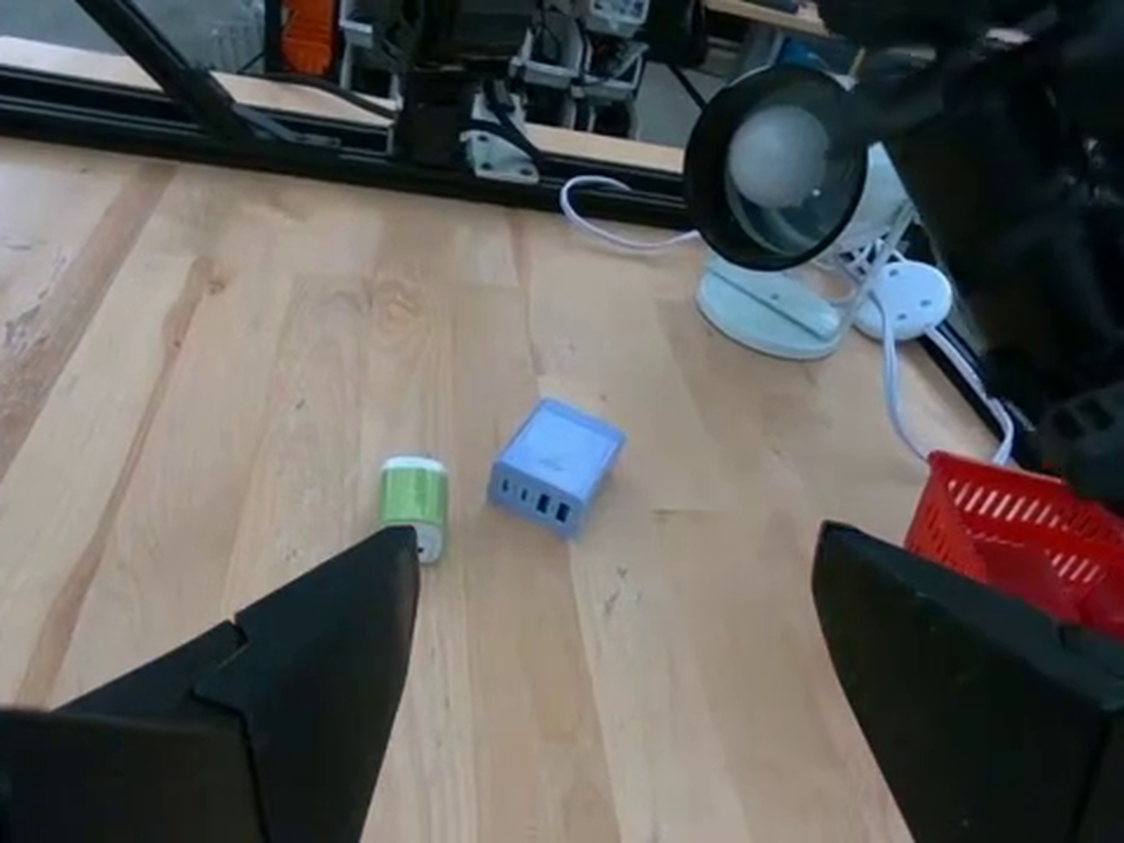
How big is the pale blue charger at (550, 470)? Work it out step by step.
Real span ≈ 5.7 cm
Edges: (527, 517), (580, 412)
Span in the image = √((580 − 527)² + (517 − 412)²) = 118 px
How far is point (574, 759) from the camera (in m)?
0.261
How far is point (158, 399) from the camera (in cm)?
34.6
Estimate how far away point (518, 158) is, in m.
0.572
